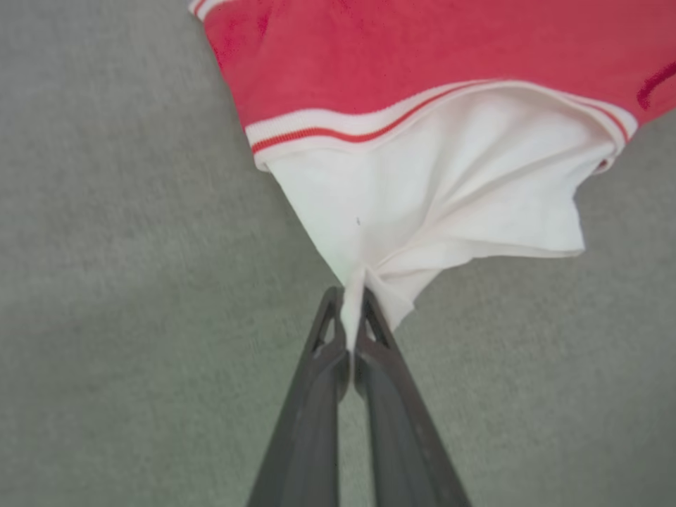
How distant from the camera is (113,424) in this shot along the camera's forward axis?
149 mm

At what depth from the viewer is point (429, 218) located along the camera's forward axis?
0.146 meters

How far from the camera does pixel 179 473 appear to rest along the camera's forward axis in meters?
0.148

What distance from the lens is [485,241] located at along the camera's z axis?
146mm

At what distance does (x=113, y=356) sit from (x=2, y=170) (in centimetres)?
10.5

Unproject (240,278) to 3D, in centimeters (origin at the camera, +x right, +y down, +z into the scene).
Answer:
(-4.4, 1.1, 15.8)

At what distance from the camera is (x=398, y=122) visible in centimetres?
15.3

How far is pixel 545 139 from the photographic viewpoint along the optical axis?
15.4cm

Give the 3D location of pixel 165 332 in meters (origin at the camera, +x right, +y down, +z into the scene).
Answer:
(-0.076, 0.035, 0.154)

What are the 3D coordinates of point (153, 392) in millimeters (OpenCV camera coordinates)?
(-80, 60, 151)

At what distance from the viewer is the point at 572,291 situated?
0.531 feet

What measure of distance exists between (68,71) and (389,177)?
0.167 m

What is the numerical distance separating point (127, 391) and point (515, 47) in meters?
0.239

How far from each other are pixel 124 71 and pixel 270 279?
0.127 metres

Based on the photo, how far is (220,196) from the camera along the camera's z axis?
6.38 inches

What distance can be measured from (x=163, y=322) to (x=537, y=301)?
0.565 ft

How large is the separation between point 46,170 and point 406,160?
16.8 cm

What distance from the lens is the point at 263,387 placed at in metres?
0.153
